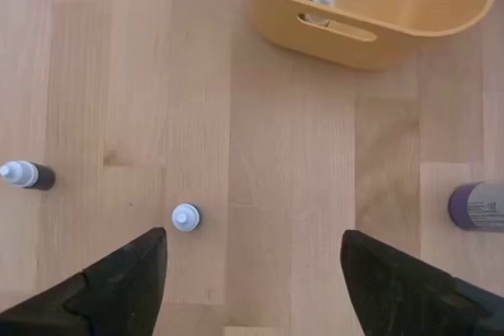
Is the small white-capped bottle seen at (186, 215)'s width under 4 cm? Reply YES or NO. YES.
